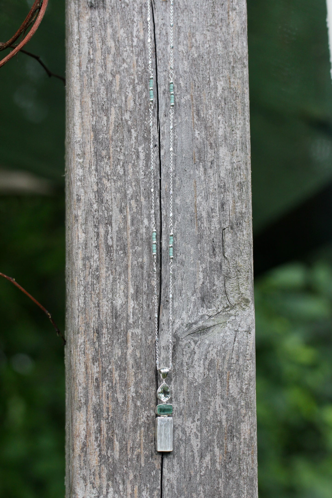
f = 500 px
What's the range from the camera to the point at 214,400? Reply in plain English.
Estimated at 10.1 in.

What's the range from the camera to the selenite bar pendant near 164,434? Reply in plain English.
Estimated at 9.8 in.

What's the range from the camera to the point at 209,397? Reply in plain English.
Estimated at 10.1 in.

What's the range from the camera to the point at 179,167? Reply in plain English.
Estimated at 10.6 in.

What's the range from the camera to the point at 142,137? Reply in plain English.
Estimated at 10.5 in.

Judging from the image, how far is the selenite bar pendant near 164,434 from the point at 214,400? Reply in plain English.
My estimate is 1.2 in.

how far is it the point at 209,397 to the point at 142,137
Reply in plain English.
Straight line: 5.6 in.

